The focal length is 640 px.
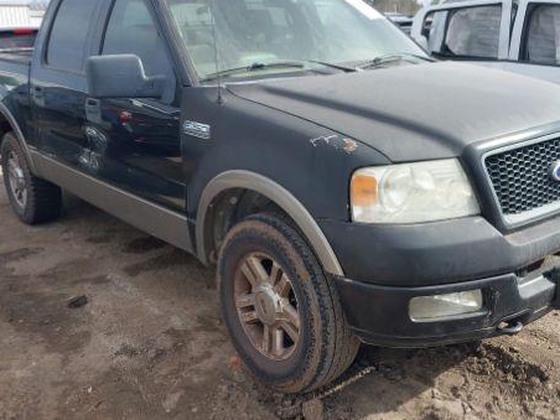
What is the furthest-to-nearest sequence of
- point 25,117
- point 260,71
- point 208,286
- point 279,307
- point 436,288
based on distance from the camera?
point 25,117 → point 208,286 → point 260,71 → point 279,307 → point 436,288

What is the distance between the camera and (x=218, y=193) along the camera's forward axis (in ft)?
10.00

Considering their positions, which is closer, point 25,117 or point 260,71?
point 260,71

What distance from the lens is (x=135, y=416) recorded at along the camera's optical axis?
9.58 ft

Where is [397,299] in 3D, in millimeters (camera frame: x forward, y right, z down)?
(2351, 435, 332)

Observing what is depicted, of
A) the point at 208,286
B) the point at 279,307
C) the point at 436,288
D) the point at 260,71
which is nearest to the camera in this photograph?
the point at 436,288

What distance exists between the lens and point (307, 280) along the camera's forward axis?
101 inches

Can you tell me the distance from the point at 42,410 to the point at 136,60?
1735 millimetres

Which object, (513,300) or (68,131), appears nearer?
(513,300)

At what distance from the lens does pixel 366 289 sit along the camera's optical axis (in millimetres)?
2379

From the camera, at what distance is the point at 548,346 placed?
10.5 feet

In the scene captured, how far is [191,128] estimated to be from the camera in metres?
3.18

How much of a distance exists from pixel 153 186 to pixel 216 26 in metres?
0.94

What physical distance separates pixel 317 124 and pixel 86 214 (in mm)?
3980

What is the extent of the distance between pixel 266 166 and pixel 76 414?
1451 mm

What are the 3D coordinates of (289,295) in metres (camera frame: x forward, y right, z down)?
(2.80, 0.04, 0.37)

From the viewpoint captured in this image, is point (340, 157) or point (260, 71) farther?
point (260, 71)

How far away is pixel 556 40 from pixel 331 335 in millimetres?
4394

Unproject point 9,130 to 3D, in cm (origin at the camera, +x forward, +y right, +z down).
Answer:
(590, -242, -71)

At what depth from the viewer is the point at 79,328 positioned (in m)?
3.81

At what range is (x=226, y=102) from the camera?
9.90 ft

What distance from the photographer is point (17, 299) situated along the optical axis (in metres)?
4.27

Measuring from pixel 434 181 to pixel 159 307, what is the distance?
2.21m
